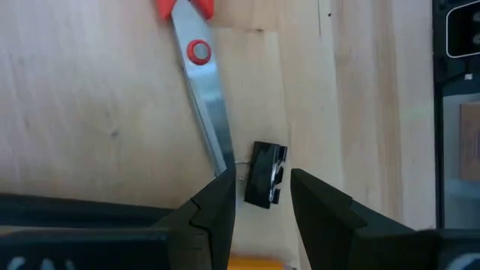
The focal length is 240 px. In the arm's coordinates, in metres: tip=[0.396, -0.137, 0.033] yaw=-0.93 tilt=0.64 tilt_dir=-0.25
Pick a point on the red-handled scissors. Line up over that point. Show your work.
Red-handled scissors: pixel (203, 90)
Spot straight below the gripper: (242, 175)
Gap right in the picture ≈ -0.023 m
Gap up in the picture ≈ 0.041 m
Picture right, in the arm's axes = (cos(yaw), sin(yaw)) = (cos(-0.93), sin(-0.93)) = (0.598, -0.802)
Picture up, in the arm's axes = (-sin(yaw), cos(yaw)) = (0.802, 0.598)
Move = gap right · picture right + gap up · picture up = -0.023 · (0.598, -0.802) + 0.041 · (0.802, 0.598) = (0.019, 0.043) m
Target = tip + move = (0.396, -0.137) + (0.019, 0.043) = (0.415, -0.094) m
Length of the move = √(0.019² + 0.043²) = 0.047 m
Lined up before the move (within 0.02 m)? 0.047 ≥ 0.02, so no
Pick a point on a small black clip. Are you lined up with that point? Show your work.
Small black clip: pixel (266, 174)
Spot straight below the gripper: (242, 175)
Gap right in the picture ≈ 0.009 m
Gap up in the picture ≈ 0.001 m
Picture right, in the arm's axes = (cos(yaw), sin(yaw)) = (cos(-0.93), sin(-0.93)) = (0.598, -0.802)
Picture up, in the arm's axes = (-sin(yaw), cos(yaw)) = (0.802, 0.598)
Move = gap right · picture right + gap up · picture up = 0.009 · (0.598, -0.802) + 0.001 · (0.802, 0.598) = (0.006, -0.007) m
Target = tip + move = (0.396, -0.137) + (0.006, -0.007) = (0.402, -0.144) m
Length of the move = √(0.006² + (-0.007)²) = 0.009 m
Lined up (within 0.02 m)? 0.009 < 0.02, so yes
